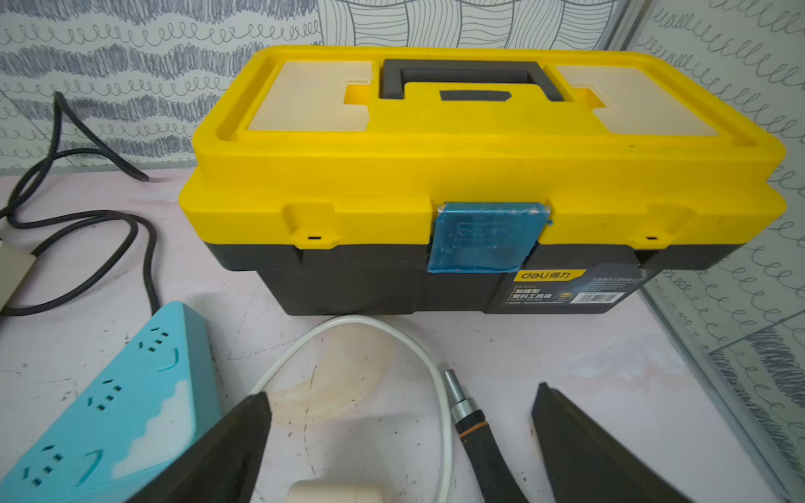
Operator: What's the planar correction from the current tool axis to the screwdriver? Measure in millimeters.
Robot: 57 mm right, then 125 mm down
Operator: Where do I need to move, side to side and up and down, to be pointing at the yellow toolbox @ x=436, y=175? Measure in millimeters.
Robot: 19 mm right, then 52 mm up
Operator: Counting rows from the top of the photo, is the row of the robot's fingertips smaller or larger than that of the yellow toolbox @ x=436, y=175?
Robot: Larger
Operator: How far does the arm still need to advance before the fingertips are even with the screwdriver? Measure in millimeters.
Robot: Approximately 71 mm
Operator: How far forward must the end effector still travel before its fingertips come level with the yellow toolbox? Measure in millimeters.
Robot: Approximately 90 mm
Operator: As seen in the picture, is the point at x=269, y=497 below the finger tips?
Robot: Yes
